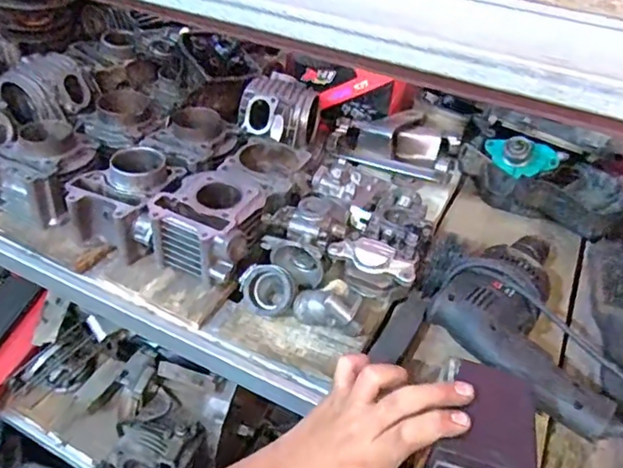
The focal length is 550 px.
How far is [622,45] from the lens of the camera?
0.796 feet

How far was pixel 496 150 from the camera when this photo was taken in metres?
0.796

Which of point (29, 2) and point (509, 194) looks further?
point (29, 2)

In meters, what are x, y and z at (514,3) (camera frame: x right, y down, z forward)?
(0.094, -0.106, 0.254)

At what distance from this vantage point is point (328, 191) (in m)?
0.710

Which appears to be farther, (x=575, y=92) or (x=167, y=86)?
(x=167, y=86)

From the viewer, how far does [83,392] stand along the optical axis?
1132 millimetres

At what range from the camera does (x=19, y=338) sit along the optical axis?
114.0cm

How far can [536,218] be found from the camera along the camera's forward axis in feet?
2.472

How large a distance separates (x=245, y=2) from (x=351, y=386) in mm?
294

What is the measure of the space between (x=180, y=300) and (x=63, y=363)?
2.161 feet

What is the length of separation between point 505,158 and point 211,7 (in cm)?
58.4

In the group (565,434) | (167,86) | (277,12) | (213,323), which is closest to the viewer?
(277,12)

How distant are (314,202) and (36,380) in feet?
2.618

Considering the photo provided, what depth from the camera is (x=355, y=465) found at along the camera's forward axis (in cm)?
42.0

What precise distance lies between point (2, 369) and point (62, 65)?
26.16 inches

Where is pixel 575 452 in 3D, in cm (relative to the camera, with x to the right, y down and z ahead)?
(23.8, 19.7, 50.5)

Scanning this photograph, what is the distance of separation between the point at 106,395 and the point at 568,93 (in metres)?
1.093

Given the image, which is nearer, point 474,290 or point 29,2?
point 474,290

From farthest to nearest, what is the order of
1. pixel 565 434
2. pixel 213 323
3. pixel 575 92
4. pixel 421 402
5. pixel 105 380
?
1. pixel 105 380
2. pixel 213 323
3. pixel 565 434
4. pixel 421 402
5. pixel 575 92

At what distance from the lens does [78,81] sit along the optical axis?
30.66 inches

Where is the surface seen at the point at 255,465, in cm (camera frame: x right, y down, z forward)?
(-4.4, 18.0, 43.5)

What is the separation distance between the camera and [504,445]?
0.384 meters
